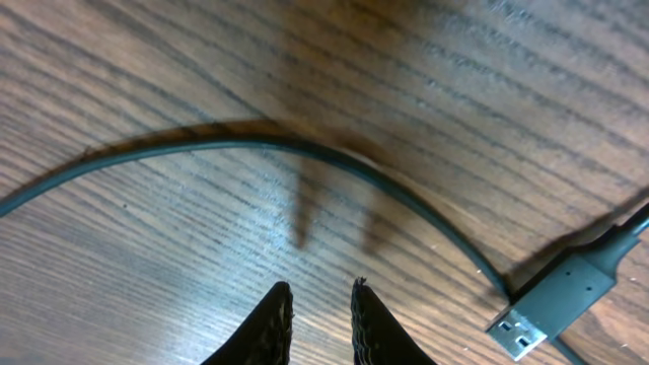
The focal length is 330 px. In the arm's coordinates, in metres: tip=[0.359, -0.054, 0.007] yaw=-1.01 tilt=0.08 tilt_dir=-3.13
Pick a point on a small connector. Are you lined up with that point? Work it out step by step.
Small connector: pixel (575, 279)
Where the gripper would land: (324, 262)
Gap right in the image ~ 0.072 m
Gap up in the image ~ 0.008 m (as if seen from straight overhead; perspective puts the point's pixel below the landing spot)
Image right, in the arm's axes = (cos(yaw), sin(yaw)) = (cos(-1.01), sin(-1.01)) = (0.532, -0.847)
Image up, in the arm's axes = (-sin(yaw), cos(yaw)) = (0.847, 0.532)
Move = gap right * image right + gap up * image up = 0.072 * (0.532, -0.847) + 0.008 * (0.847, 0.532) = (0.045, -0.057) m
Goal = tip + move = (0.359, -0.054) + (0.045, -0.057) = (0.404, -0.111) m
Length of the move = sqrt(0.045**2 + (-0.057)**2) = 0.073 m
Lined up (within 0.02 m)? 0.073 >= 0.02, so no
